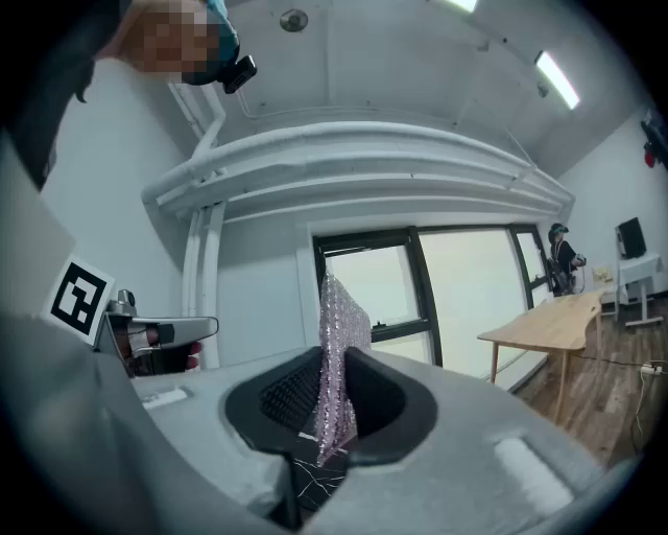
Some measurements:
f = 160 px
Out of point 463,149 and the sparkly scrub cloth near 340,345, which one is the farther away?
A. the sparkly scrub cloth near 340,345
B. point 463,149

B. point 463,149

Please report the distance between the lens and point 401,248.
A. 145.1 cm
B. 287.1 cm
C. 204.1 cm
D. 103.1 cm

A. 145.1 cm

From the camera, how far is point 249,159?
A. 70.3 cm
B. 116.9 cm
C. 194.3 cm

A. 70.3 cm

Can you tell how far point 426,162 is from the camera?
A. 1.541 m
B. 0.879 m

B. 0.879 m

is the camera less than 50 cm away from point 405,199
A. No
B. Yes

A. No

